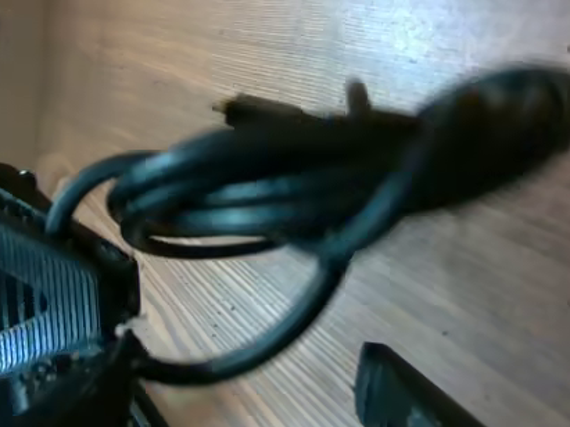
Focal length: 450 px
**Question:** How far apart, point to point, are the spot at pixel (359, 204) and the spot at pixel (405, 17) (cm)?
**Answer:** That's roughly 20.3 cm.

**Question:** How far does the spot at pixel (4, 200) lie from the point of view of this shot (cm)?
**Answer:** Looks like 11.5 cm.

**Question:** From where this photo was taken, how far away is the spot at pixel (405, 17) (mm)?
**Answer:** 260 mm from the camera.

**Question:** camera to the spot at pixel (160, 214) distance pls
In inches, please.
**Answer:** Approximately 4.1 in.

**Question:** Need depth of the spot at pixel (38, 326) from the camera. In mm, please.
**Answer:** It's about 99 mm away.

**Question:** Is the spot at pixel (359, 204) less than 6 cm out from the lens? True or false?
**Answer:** False

